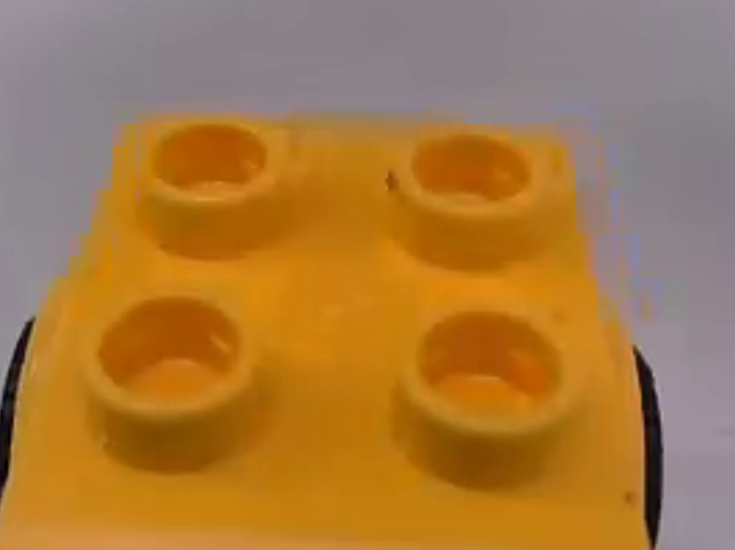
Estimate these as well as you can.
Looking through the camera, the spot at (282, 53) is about 191 millimeters away.
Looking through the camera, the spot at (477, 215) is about 68 millimeters away.
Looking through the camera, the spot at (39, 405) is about 59 millimeters away.
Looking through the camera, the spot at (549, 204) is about 70 millimeters away.
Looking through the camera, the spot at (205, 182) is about 72 millimeters away.
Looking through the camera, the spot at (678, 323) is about 148 millimeters away.
